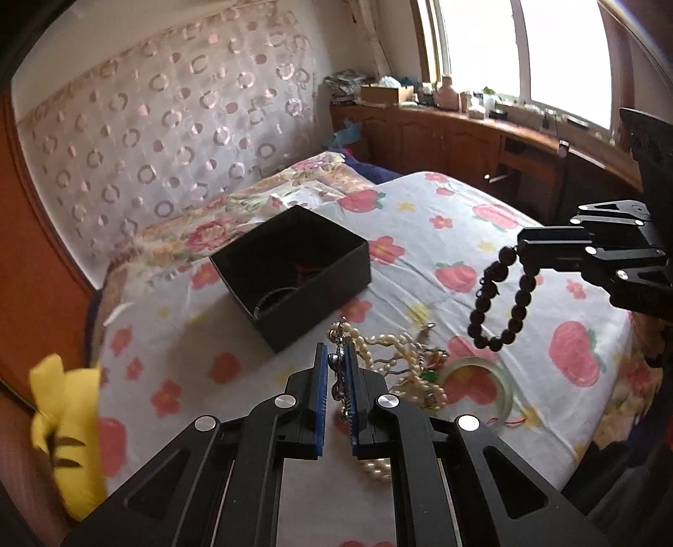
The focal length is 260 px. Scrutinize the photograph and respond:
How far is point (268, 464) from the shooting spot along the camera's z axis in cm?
5.3

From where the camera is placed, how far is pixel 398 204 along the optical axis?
1.286 feet

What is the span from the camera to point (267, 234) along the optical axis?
0.302 m

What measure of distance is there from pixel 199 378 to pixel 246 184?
2023 millimetres

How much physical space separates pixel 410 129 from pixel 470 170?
48.3 cm

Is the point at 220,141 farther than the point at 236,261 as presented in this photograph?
Yes

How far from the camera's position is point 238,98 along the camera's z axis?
145.2 cm

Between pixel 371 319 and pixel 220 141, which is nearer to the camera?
pixel 371 319

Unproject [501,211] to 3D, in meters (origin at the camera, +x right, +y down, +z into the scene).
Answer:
(0.271, -0.123, 0.350)

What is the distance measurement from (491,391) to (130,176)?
2161 millimetres

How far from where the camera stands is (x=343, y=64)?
1656mm

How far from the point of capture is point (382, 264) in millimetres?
300

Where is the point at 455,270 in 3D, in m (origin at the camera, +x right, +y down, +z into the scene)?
(0.138, -0.018, 0.276)

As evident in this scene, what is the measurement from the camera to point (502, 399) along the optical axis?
0.167m

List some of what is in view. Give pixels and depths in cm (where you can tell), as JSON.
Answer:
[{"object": "pearl necklace", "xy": [391, 341]}, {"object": "open black box", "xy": [320, 299], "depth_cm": 23.4}, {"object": "yellow plush toy", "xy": [63, 429]}, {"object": "wooden cabinet", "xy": [463, 139], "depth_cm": 112.7}, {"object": "pale green bangle", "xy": [503, 379]}]

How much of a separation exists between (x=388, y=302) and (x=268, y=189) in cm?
112.2

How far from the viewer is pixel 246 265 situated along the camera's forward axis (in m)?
0.303

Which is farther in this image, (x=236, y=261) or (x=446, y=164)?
(x=446, y=164)
